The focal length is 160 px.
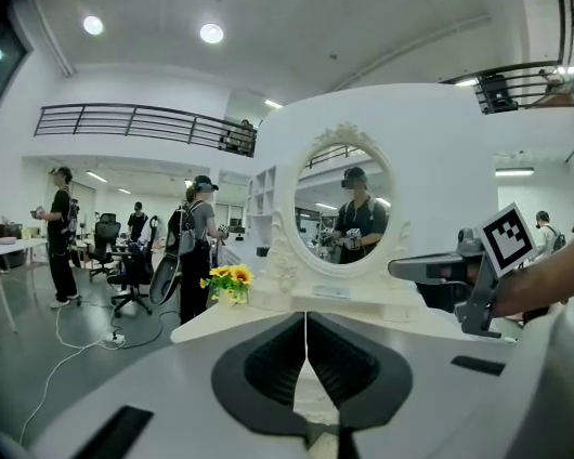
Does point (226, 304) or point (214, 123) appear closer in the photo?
point (226, 304)

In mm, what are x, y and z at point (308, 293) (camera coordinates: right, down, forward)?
(78, 249, 597)

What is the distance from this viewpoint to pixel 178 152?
3221 mm

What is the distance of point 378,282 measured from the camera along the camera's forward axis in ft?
2.047

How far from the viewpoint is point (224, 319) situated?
518 millimetres

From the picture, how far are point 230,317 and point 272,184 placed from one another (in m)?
1.827

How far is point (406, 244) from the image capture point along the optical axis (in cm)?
60.1

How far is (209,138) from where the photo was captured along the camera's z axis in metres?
3.622

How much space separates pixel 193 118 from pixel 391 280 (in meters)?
4.927

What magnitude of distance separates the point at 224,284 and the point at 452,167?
124.4 cm

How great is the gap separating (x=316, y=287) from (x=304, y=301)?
8.0 centimetres

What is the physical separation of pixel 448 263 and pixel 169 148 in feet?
14.809

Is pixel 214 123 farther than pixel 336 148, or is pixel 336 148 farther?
pixel 214 123

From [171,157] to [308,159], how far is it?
3825mm

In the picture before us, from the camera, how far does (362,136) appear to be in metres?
0.640

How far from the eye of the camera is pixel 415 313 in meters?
0.478

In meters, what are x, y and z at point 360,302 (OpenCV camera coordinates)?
(0.272, 0.277, 0.544)

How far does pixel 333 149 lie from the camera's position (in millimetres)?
717

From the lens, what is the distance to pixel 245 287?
24.51 inches

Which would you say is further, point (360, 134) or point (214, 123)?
point (214, 123)

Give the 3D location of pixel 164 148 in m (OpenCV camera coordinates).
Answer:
(-2.755, -1.794, 3.057)
